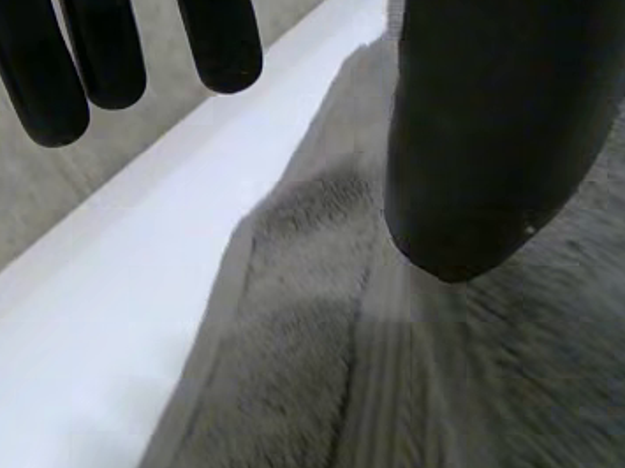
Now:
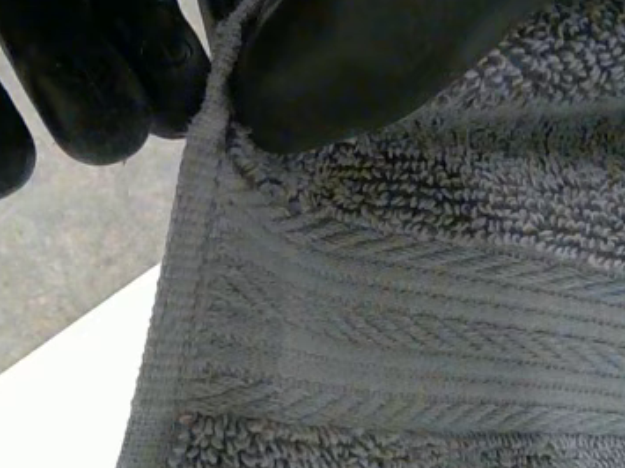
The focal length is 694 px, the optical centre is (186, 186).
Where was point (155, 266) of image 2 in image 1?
out of view
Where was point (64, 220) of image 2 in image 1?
out of view
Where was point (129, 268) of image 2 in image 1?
out of view
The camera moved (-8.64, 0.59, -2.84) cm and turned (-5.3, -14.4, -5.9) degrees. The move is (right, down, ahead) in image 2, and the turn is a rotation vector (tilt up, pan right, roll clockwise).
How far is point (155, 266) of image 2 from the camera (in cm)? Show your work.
In image 1: out of view, so can't triangulate
Depth by eye ≈ 66.0 cm
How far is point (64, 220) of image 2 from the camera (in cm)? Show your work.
In image 1: out of view, so can't triangulate
Depth by eye ≈ 64.5 cm
